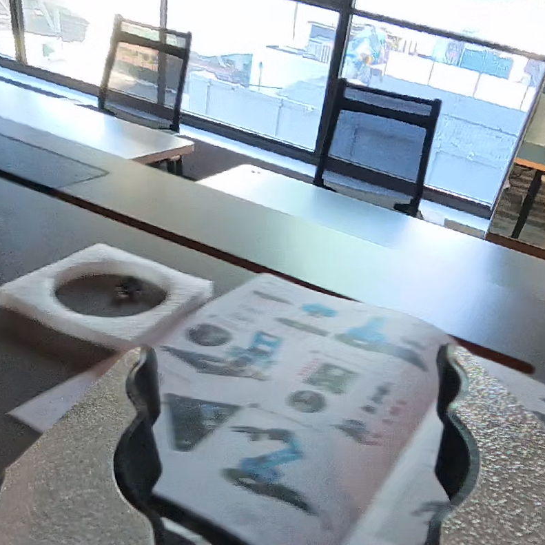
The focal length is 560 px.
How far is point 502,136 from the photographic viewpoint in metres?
3.371

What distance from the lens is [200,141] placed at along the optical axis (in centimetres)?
380.2

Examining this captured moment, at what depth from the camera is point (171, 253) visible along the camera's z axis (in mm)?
564

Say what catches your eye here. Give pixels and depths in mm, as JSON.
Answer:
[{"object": "booklet", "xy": [289, 416], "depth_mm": 345}]

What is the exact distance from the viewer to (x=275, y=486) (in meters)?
0.287

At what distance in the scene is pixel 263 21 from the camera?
3820mm
